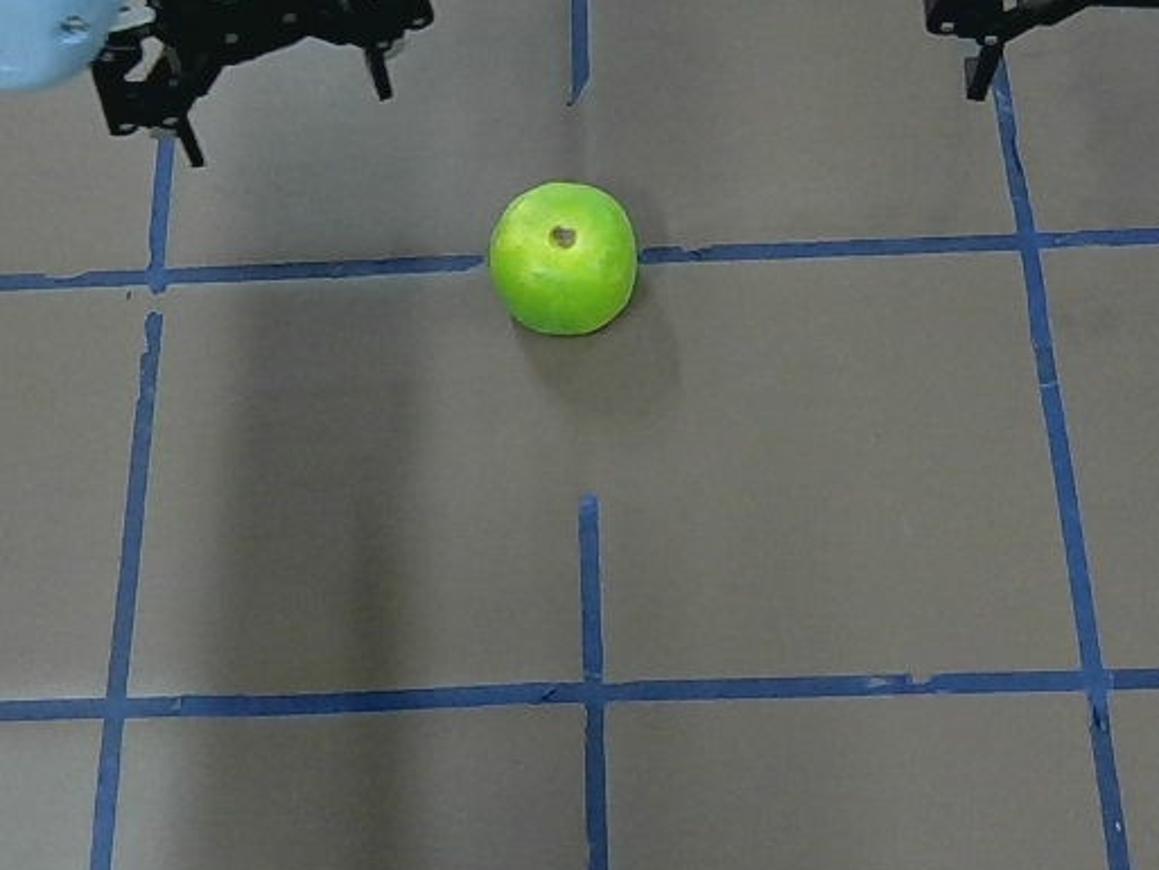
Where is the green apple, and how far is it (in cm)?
(563, 258), 81.8 cm
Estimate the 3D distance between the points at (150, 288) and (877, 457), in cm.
41.3
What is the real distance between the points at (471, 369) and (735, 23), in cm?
26.7
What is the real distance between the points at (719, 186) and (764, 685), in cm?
28.0
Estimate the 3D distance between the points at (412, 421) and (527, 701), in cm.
16.2
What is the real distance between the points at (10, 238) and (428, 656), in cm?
34.6
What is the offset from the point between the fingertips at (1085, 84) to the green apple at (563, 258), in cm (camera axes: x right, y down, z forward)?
-21.4, 6.9, 16.7
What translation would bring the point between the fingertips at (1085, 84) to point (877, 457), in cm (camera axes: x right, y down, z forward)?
-4.9, 17.3, 17.8
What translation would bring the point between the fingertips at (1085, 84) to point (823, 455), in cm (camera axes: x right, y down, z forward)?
-7.7, 17.2, 17.8
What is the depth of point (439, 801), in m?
0.769
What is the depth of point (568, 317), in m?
0.834
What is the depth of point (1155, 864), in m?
0.740
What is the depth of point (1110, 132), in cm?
89.9
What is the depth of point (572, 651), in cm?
79.4
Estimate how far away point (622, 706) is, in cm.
77.9
